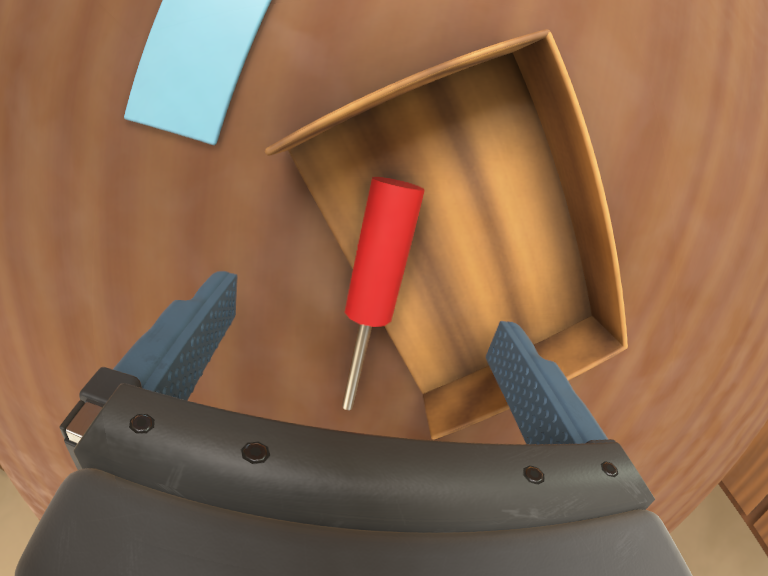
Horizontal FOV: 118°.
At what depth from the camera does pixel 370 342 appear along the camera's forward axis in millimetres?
192

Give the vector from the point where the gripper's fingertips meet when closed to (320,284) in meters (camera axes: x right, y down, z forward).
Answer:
(-0.024, -0.015, 0.025)

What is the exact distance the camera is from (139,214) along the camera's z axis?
15.6 cm

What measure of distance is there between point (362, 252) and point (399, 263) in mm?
16

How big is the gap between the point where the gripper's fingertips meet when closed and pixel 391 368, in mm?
58

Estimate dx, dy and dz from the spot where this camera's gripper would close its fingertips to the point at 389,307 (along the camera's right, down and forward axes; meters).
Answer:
(0.009, -0.005, 0.006)

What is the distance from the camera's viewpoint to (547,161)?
15.3 centimetres

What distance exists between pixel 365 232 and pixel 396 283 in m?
0.025

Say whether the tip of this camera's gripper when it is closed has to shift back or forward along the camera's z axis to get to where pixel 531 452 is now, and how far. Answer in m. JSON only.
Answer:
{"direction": "back", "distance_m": 0.086}

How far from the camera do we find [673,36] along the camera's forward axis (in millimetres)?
126

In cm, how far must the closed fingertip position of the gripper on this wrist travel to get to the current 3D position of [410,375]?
6.5

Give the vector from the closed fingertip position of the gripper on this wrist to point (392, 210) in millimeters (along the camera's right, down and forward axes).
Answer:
(9, -42, -14)

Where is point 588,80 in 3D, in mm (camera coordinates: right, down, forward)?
(98, -100, 140)

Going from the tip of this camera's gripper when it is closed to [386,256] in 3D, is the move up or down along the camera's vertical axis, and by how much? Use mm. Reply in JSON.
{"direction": "up", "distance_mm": 25}

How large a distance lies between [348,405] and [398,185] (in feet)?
0.374

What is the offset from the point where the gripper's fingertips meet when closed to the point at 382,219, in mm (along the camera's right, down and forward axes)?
(6, -39, -12)

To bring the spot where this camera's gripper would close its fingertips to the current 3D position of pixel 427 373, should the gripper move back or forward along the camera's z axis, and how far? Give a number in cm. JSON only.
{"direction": "forward", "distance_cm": 4.5}

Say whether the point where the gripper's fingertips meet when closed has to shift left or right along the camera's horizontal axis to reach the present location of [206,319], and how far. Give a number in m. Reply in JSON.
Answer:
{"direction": "left", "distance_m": 0.051}

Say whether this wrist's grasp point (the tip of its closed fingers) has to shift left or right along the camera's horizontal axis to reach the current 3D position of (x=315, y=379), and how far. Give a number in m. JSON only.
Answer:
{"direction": "left", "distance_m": 0.032}

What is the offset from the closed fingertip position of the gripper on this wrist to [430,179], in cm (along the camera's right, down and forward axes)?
(2.6, -6.0, 0.3)
